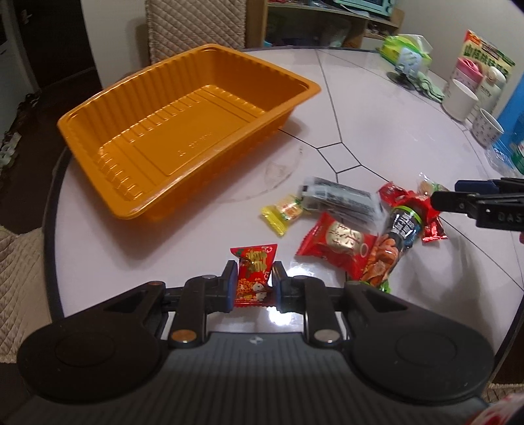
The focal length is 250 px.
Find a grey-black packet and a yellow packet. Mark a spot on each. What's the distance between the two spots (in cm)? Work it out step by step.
Grey-black packet: at (341, 199), depth ~ 22.8 cm
Yellow packet: at (285, 212), depth ~ 23.7 cm
Difference in the image plane ~ 5.6 cm
Depth difference = 23.7 - 22.8 = 0.9 cm
Total distance = sqrt(difference in the image plane**2 + depth difference**2) = sqrt(5.6**2 + 0.9**2) = 5.7 cm
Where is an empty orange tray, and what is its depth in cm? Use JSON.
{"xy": [203, 49], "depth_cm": 33.0}
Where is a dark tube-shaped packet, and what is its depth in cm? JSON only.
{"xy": [400, 229], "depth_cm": 22.7}
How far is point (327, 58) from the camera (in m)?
0.51
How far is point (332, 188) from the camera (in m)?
0.24
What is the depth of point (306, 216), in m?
0.25
